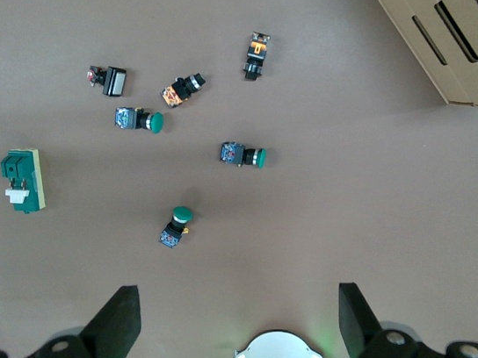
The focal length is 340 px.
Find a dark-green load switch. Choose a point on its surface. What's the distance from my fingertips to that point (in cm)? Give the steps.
Where the fingertips would meet: pixel (239, 290), depth ≈ 16.4 cm
Dark-green load switch: pixel (20, 168), depth ≈ 62.3 cm
Forward = object depth − fingertip depth = 62.3 − 16.4 = 45.9 cm
Right of the fingertips ≈ -43.6 cm
Down from the fingertips ≈ -5.5 cm
Distance = √(forward² + right² + down²) = √(45.9² + (-43.6)² + (-5.5)²) = 63.5 cm
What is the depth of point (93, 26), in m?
0.599
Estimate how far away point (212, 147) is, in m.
0.637
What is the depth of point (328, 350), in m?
0.725
